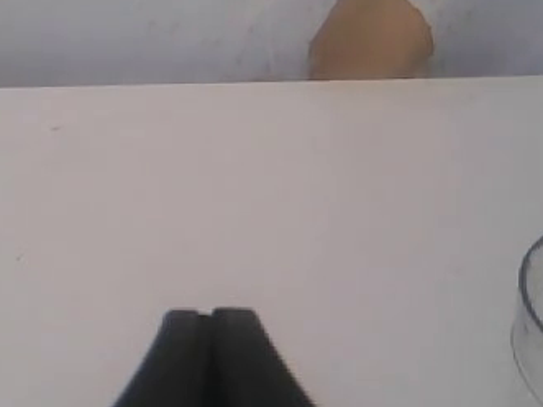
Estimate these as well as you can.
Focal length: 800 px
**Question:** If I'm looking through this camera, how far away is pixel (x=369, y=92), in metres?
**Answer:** around 0.590 metres

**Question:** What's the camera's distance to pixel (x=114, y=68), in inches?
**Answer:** around 24.7 inches

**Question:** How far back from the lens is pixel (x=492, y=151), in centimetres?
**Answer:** around 50.8 centimetres

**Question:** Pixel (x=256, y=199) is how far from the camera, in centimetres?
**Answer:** around 45.6 centimetres

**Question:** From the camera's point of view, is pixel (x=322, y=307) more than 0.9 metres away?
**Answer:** nope

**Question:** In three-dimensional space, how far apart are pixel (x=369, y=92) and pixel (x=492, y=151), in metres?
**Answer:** around 0.114 metres

